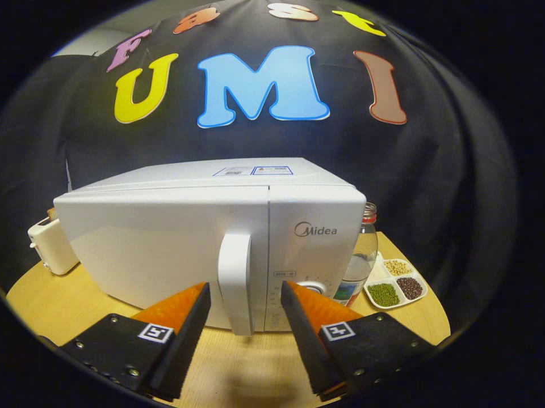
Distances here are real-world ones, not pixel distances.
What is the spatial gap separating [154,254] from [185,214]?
0.065m

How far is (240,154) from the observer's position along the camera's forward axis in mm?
481

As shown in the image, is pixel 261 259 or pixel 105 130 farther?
pixel 105 130

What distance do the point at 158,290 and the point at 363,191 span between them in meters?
0.515

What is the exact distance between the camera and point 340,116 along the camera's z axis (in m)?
0.409

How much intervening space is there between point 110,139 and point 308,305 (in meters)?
0.832

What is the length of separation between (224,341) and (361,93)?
26.85 inches

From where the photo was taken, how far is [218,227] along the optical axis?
0.125 metres

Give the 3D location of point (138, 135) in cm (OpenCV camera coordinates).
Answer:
(-44.7, -28.1, 47.6)

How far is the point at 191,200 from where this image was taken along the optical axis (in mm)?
118

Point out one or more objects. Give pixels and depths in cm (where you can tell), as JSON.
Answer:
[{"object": "white microwave", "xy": [175, 243], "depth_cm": 13.1}, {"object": "round wooden table", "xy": [50, 300]}, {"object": "red cap", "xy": [370, 220], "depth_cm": 17.5}, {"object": "dial", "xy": [312, 286]}, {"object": "white toaster", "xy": [50, 243]}]

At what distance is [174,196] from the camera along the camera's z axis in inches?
4.67

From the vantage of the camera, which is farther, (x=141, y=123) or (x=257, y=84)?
(x=141, y=123)

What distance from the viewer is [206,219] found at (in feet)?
0.401

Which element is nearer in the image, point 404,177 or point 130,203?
point 130,203

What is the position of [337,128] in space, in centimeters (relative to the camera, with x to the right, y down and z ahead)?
(17.3, -22.1, 42.4)

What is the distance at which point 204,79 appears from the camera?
0.404 m

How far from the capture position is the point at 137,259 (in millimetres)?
141
